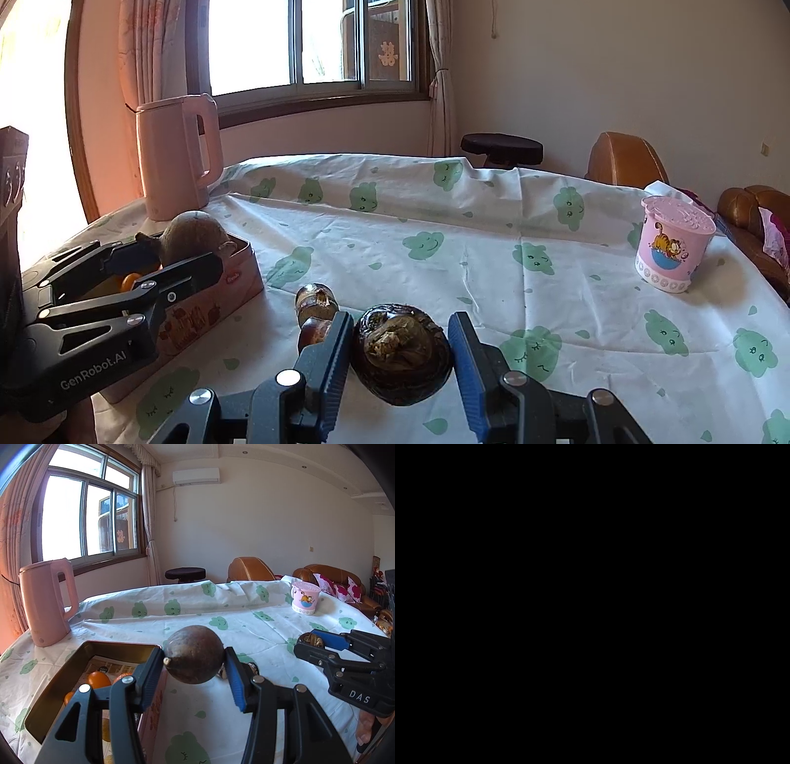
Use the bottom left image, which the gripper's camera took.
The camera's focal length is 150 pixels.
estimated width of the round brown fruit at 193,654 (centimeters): 4.6
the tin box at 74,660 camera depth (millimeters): 176
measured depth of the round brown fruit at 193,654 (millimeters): 99
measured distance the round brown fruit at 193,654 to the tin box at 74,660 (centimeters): 21.1
